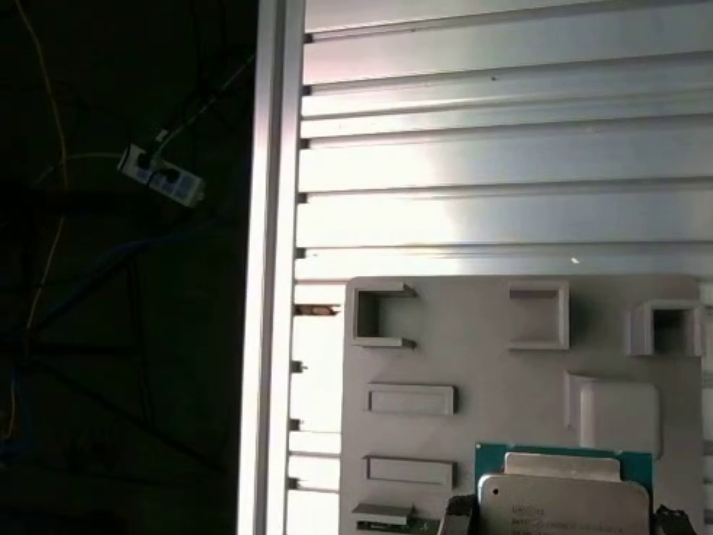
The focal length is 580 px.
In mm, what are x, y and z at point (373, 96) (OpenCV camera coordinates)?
(12, -119, 411)

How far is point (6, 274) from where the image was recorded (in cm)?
140.7

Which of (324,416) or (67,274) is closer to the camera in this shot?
(324,416)

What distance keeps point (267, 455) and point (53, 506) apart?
114.6 cm

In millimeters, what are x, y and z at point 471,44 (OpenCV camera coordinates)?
(78, -150, 399)

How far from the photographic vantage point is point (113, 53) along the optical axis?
56.08 inches

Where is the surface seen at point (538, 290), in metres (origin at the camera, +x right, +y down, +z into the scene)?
(0.103, 0.013, 0.323)

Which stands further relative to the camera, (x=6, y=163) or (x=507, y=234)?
(x=6, y=163)

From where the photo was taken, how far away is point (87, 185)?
54.42 inches

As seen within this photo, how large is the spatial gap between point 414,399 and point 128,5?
1.423 meters

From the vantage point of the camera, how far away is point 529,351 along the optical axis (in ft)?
1.140

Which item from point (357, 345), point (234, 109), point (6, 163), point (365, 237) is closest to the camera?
point (357, 345)

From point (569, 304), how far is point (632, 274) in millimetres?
41

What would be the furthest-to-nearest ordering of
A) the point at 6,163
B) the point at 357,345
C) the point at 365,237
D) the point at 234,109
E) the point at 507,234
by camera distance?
the point at 6,163 → the point at 234,109 → the point at 365,237 → the point at 507,234 → the point at 357,345

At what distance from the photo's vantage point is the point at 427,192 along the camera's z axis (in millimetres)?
389

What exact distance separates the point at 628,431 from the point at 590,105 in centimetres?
23.7

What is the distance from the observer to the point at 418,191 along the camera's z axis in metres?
0.391

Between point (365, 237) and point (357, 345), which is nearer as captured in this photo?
point (357, 345)

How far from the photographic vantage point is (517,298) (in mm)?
354

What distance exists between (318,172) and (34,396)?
1.216 metres

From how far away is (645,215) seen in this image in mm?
349

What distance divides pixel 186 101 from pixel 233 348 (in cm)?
57.9

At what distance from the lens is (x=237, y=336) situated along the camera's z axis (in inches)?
48.00
